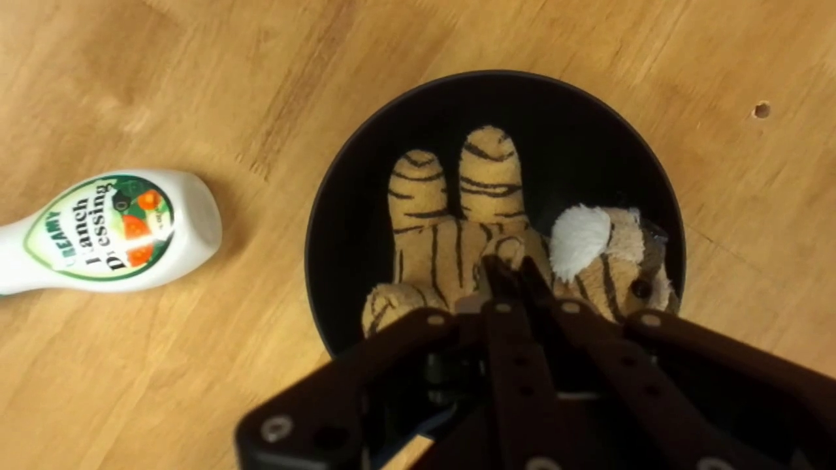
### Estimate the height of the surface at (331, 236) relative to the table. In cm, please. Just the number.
5.8

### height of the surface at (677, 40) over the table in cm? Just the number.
0.0

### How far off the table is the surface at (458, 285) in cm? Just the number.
10.2

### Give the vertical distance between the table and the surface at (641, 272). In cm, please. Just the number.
11.7

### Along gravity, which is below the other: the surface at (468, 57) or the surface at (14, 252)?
surface at (468, 57)

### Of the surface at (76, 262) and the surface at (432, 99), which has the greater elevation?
surface at (432, 99)

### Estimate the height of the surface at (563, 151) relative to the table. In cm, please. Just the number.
4.7

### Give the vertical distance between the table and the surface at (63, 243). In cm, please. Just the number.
4.2

